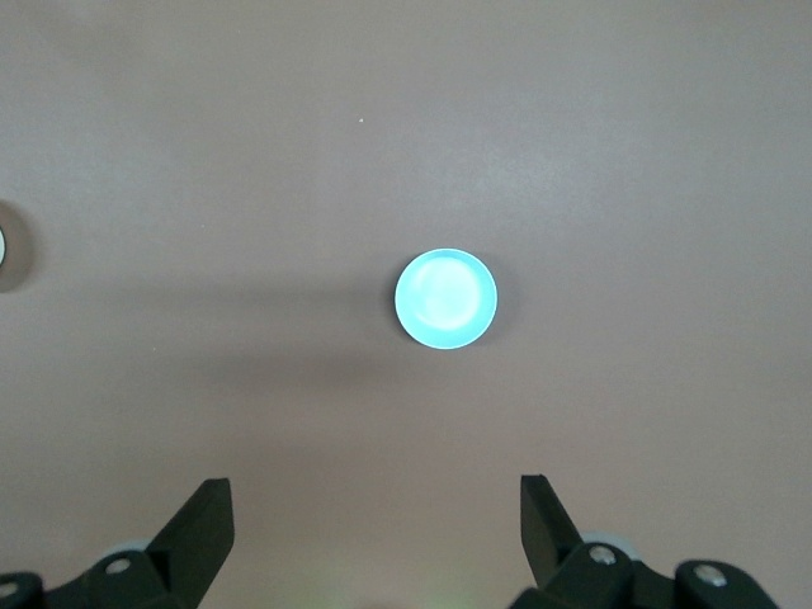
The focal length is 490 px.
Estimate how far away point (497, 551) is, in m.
0.682
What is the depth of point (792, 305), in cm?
61.2
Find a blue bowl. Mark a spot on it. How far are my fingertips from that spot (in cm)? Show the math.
Where the fingertips would meet: pixel (376, 485), depth ≈ 16.4 cm
Blue bowl: pixel (445, 300), depth ≈ 62.1 cm
Ahead = object depth - fingertip depth = 62.1 - 16.4 = 45.7 cm
Right of the fingertips ≈ 5.7 cm
Down from the fingertips ≈ -6.8 cm
Straight-line distance = sqrt(ahead^2 + right^2 + down^2) = sqrt(45.7^2 + 5.7^2 + (-6.8)^2) = 46.6 cm
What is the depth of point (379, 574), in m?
0.694
